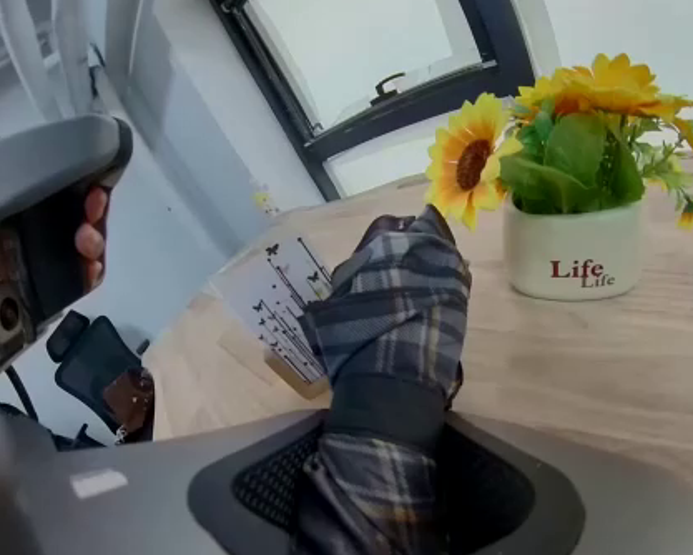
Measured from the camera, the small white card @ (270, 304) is 21 cm away.
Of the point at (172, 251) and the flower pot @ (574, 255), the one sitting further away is the point at (172, 251).
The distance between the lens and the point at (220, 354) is 40 cm.
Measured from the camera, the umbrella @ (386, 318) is 9 cm away.
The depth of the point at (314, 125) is 102 cm.
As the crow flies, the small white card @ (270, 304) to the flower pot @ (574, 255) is 24 cm.
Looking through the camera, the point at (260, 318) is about 21 cm away.
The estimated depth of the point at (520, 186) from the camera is 14 cm.
